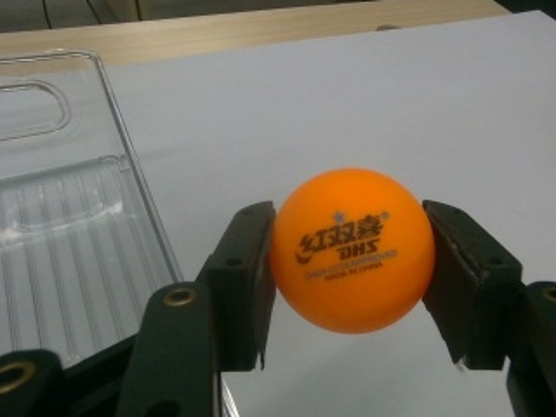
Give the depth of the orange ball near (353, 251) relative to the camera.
Around 0.069 meters.
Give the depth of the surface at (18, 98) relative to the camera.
Around 0.273 meters.
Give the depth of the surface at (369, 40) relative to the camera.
Around 0.387 meters.
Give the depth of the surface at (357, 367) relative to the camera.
Around 0.187 meters.
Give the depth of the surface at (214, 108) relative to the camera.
Around 0.293 meters.
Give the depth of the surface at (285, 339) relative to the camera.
Around 0.192 meters.
